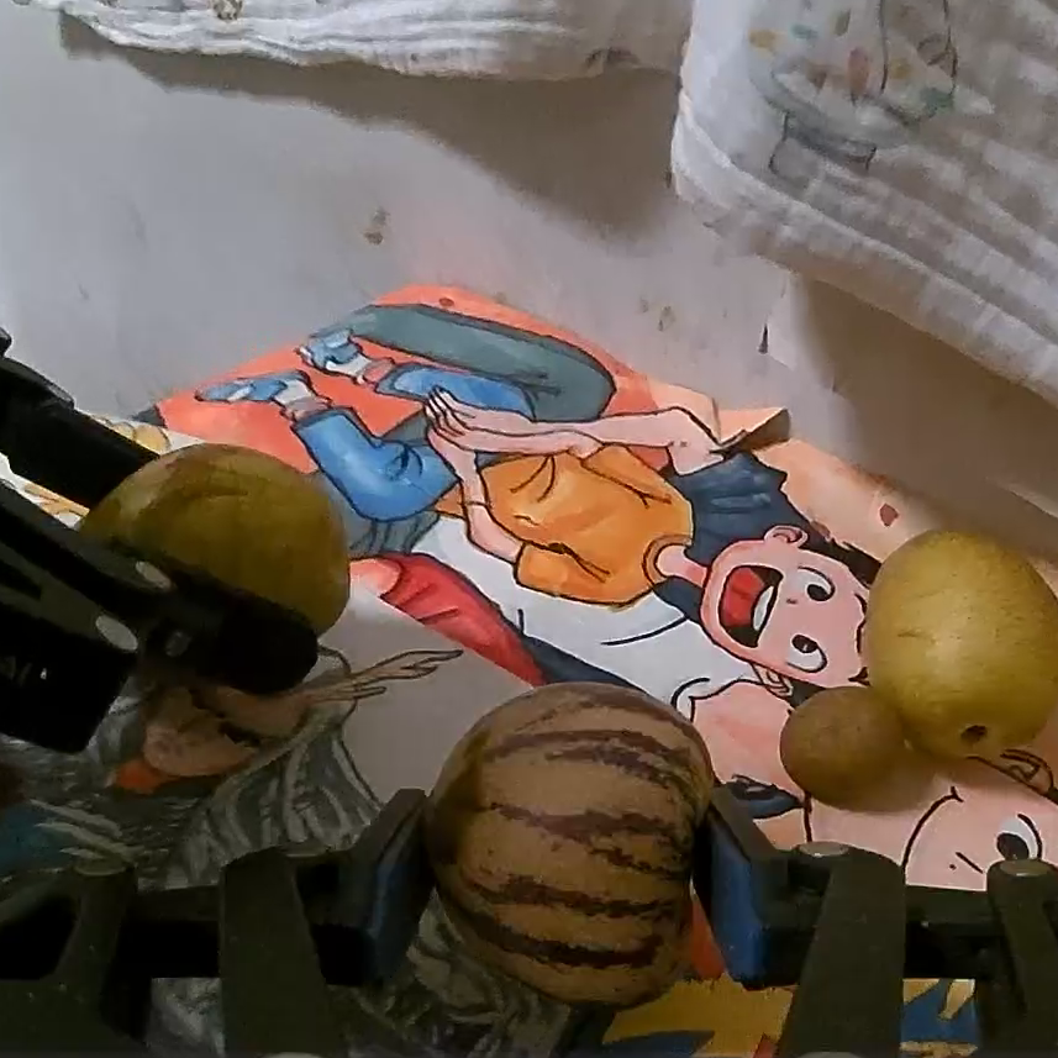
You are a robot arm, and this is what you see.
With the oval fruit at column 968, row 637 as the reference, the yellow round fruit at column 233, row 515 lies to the left in the picture.
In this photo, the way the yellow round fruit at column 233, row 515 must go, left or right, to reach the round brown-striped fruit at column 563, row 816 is right.
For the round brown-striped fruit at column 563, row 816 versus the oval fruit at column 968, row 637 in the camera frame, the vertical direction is down.
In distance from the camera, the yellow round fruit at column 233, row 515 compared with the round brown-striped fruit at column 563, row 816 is farther.
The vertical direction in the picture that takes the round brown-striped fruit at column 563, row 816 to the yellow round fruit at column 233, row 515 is up.
